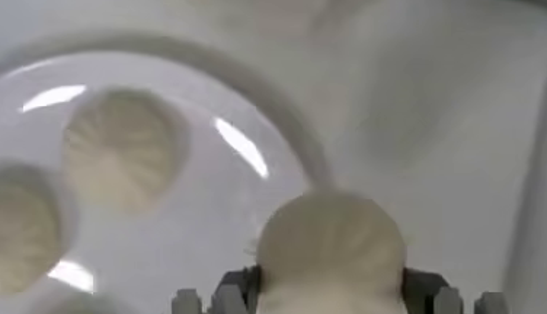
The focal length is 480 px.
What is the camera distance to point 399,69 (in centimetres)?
41.0

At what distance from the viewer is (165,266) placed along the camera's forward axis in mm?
373

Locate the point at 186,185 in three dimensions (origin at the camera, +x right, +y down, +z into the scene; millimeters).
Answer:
(-66, 22, 376)

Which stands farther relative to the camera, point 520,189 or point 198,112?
point 520,189

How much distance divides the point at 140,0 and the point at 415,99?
0.791 feet

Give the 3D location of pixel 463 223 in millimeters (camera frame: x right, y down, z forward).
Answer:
(170, 59, 412)

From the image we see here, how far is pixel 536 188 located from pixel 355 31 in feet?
0.71

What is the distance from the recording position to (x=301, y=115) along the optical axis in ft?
1.30

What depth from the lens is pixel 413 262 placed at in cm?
40.5

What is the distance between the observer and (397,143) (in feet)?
1.34

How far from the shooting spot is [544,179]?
41.6 cm

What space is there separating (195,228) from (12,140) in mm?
145

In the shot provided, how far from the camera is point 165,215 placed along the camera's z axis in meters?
0.37

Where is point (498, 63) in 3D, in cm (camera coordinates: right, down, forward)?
(20.6, -8.6, 42.3)

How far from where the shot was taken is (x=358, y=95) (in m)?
0.40

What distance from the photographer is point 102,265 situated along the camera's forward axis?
0.37 meters

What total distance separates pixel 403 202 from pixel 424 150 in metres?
0.05

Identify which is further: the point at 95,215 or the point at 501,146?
the point at 501,146

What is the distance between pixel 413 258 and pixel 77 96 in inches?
11.76

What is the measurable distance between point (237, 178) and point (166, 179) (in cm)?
5.4
